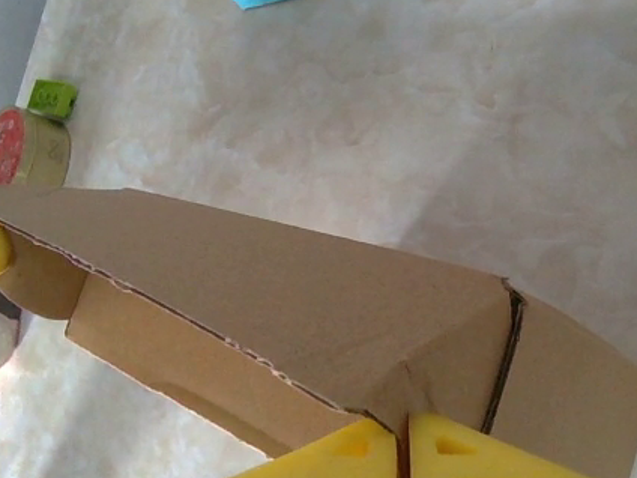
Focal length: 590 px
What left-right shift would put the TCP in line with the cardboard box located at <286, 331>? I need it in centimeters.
2.0 cm to the left.
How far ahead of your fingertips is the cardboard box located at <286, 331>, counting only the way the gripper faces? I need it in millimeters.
12 mm.
